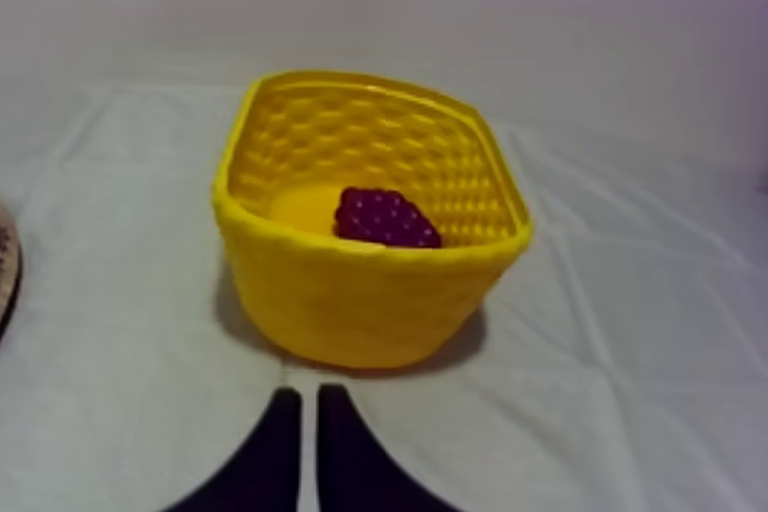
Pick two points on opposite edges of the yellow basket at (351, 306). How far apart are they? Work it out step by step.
Real size ≈ 16.1 cm
Edge pixels: (213, 185), (513, 260)
Size in the image = √((513 - 213)² + (260 - 185)²) = 309 px
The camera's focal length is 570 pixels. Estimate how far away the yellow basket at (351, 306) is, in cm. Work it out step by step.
Distance from the camera = focal length × real size / size in the image = 570 × 16.1 / 309 = 29.7 cm
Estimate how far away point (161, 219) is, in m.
0.427
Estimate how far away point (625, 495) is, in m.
0.295
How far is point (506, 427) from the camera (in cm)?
32.6
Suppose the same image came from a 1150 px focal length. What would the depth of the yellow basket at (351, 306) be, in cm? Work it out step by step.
Distance from the camera = focal length × real size / size in the image = 1150 × 16.1 / 309 = 59.9 cm
